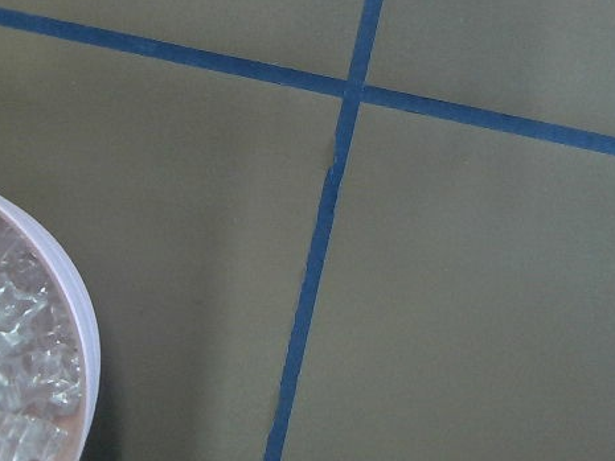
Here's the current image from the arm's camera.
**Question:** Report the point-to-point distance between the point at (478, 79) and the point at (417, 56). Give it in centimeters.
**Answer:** Straight line: 4 cm.

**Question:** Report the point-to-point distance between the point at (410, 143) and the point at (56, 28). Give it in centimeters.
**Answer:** Around 21 cm, point to point.

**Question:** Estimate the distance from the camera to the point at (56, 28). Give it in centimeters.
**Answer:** 34 cm or so.

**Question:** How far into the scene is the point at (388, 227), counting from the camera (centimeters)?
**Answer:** Approximately 35 cm.

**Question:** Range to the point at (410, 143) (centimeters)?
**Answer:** 35 cm.

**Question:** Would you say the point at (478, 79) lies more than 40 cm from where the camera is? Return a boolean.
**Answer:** False

